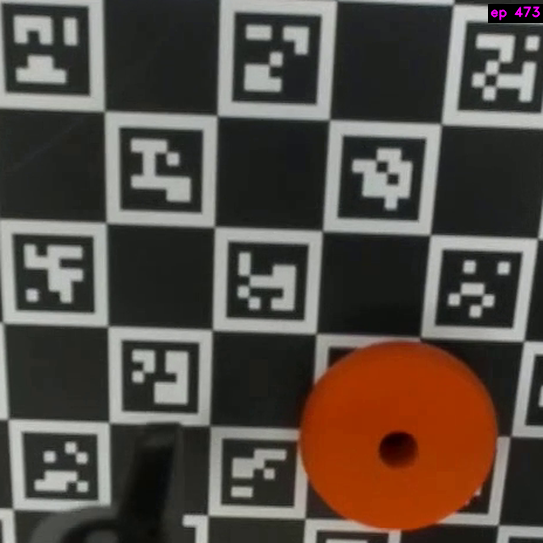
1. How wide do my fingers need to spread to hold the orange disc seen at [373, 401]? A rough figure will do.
The orange disc seen at [373, 401] is roughly 37 millimeters across.
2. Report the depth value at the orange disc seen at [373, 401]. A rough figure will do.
The distance between the lens and the orange disc seen at [373, 401] is 157 millimeters.
